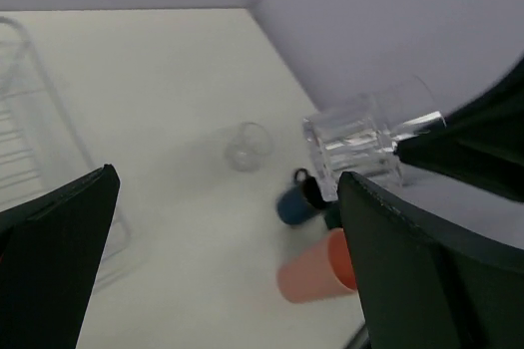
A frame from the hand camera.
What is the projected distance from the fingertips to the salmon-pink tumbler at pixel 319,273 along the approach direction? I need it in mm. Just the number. 105
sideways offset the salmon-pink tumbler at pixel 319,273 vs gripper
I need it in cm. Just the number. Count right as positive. 10.9
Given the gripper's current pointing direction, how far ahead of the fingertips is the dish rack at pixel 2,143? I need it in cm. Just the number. 21.2
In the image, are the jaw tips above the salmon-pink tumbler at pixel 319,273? yes
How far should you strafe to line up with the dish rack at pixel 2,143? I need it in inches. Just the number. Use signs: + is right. -11.7
